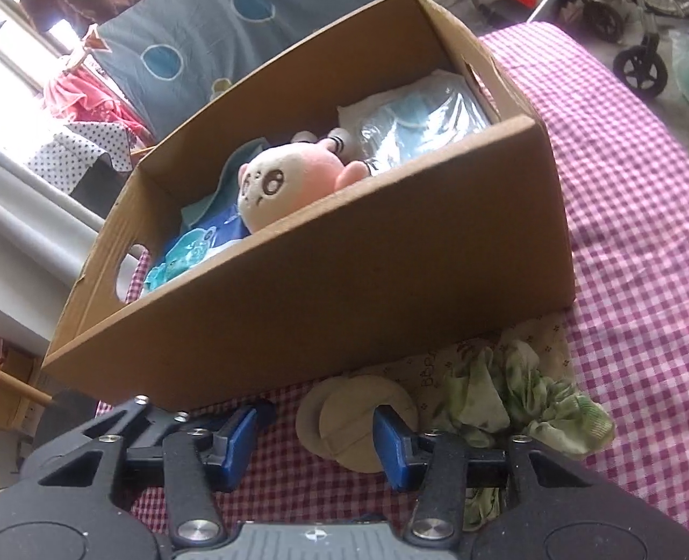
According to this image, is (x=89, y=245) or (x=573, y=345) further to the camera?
(x=89, y=245)

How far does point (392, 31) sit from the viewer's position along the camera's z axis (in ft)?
1.010

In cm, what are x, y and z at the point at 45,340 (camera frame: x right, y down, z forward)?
(-91.2, 16.5, 97.7)

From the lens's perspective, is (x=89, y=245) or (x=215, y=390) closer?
(x=215, y=390)

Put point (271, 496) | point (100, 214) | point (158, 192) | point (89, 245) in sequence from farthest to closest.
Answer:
point (100, 214), point (89, 245), point (158, 192), point (271, 496)

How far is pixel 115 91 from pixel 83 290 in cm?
195.4

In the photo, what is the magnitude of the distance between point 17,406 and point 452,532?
1441 millimetres

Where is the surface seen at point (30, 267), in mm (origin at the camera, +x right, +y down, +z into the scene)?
(-933, -63, 939)

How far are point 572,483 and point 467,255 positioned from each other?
0.322ft

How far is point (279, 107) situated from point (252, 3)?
53.77 inches

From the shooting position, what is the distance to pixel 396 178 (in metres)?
0.129

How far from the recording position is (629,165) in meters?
0.207

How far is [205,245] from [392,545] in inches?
12.55

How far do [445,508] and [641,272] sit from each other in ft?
0.591

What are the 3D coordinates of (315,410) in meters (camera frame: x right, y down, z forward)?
(-0.015, 0.072, 0.214)

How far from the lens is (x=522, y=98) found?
12.1cm

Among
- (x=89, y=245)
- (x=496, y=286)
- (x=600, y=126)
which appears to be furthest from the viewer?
(x=89, y=245)

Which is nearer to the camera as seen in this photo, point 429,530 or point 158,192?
point 429,530

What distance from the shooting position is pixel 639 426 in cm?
13.5

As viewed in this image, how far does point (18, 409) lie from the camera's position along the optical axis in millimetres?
937

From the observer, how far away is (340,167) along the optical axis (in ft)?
0.909

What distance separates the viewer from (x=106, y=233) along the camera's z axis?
1.140 feet

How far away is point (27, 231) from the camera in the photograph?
88.4 centimetres
